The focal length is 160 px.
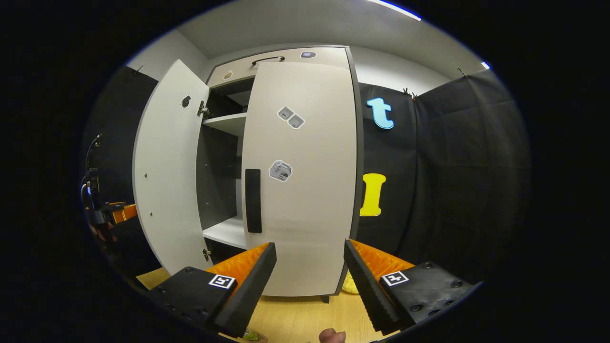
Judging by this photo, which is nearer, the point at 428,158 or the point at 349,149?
the point at 349,149

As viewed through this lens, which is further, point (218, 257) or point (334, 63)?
point (218, 257)

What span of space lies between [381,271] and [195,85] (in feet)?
2.023

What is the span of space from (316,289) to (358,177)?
42.7 centimetres

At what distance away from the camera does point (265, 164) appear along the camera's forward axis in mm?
347

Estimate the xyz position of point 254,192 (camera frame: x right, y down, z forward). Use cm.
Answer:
(-11.7, 4.4, 33.0)

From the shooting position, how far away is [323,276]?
0.357m

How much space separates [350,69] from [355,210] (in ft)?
1.469

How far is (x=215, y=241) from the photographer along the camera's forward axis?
18.50 inches

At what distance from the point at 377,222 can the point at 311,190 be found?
2.731 feet

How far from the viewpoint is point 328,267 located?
0.353 meters

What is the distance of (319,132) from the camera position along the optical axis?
13.36 inches

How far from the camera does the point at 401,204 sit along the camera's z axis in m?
0.920

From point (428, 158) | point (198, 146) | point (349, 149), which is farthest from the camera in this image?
point (428, 158)

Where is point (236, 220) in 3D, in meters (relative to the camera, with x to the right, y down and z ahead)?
(-0.315, 0.233, 0.610)

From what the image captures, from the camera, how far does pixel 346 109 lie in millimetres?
333

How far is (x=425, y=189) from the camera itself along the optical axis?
79.4cm

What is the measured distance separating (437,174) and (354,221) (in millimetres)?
808

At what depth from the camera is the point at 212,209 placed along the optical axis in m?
0.507

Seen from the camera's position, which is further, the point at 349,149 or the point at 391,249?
the point at 391,249

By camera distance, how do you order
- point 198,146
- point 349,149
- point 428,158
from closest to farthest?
1. point 349,149
2. point 198,146
3. point 428,158

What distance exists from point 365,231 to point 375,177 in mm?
430

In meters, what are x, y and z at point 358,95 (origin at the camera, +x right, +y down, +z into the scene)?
(0.134, -0.232, 0.329)
